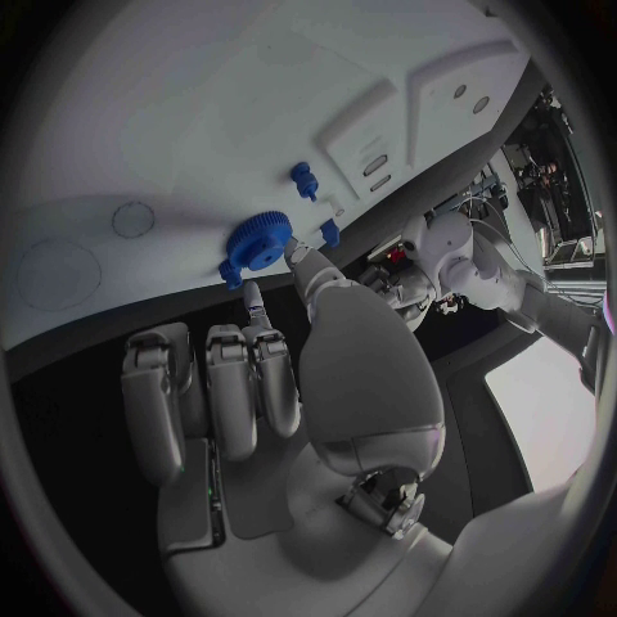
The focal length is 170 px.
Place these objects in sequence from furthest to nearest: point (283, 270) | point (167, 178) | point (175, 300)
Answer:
point (283, 270) > point (175, 300) > point (167, 178)

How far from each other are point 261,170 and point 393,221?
41.2 centimetres

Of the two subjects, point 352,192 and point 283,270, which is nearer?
point 352,192

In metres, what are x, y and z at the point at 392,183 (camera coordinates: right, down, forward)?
(0.104, -0.116, 0.166)

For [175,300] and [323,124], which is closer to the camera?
[323,124]

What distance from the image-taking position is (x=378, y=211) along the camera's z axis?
27.4 centimetres

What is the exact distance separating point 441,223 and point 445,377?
3.202m

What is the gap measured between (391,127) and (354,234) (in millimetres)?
252

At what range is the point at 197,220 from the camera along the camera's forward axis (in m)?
0.095

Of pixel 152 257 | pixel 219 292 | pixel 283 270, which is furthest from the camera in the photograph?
pixel 283 270

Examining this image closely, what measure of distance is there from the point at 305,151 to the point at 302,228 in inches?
4.00

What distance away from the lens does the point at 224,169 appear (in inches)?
2.94

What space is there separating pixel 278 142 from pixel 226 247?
0.290 feet

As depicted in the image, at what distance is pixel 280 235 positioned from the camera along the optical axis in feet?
0.496

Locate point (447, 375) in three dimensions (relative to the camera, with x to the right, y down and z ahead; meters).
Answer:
(2.460, 0.928, 2.251)

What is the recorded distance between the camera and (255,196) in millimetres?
107

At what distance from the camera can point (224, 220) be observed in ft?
0.365

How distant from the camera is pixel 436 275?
21.6 centimetres

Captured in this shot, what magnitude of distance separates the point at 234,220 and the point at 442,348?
3.821 metres

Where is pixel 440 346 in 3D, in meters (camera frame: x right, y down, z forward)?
(2.635, 0.595, 2.691)

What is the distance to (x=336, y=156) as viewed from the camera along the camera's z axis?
96mm

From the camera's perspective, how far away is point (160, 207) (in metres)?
0.068

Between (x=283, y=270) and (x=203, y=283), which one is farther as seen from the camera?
(x=283, y=270)
